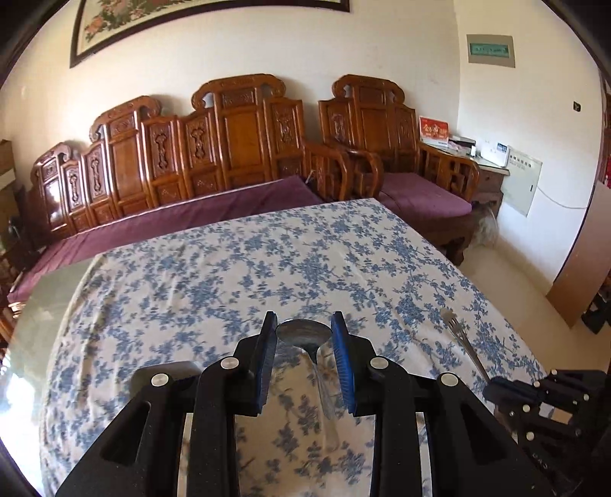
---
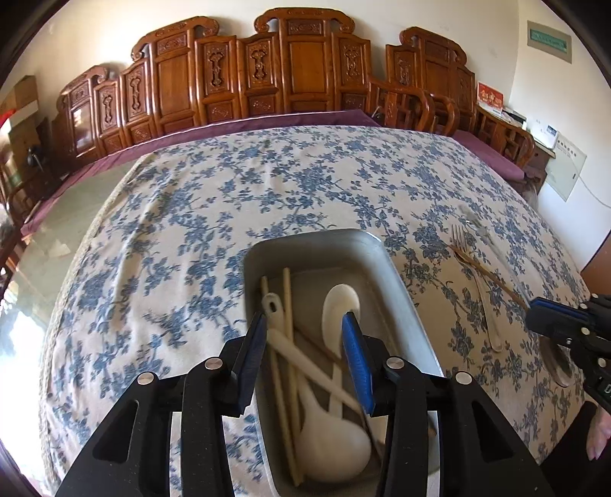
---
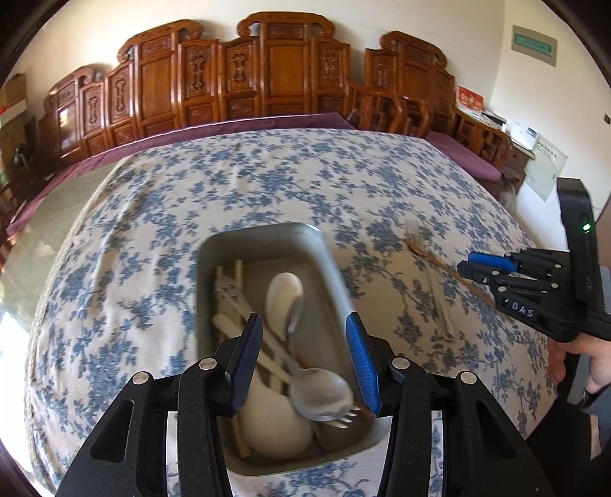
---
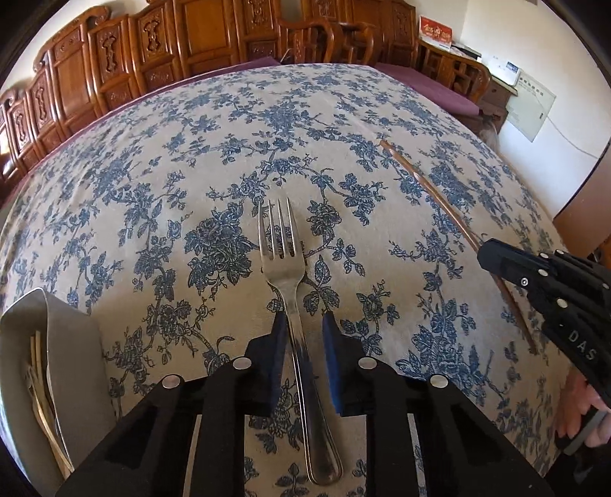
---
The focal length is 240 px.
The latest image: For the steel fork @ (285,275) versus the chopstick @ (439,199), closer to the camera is the steel fork.
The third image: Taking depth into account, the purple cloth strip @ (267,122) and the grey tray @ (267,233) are 97.1 centimetres apart.
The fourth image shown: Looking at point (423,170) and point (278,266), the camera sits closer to point (278,266).
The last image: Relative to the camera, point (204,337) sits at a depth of 12.5 centimetres.
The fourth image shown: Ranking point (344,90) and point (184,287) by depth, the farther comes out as point (344,90).
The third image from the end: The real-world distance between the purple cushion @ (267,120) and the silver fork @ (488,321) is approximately 111.2 centimetres.
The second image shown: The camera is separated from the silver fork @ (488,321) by 20.1 centimetres.
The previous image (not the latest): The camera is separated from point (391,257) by 28.9 centimetres.
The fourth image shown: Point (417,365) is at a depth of 12.0 centimetres.
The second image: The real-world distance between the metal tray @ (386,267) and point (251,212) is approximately 20.1 centimetres.
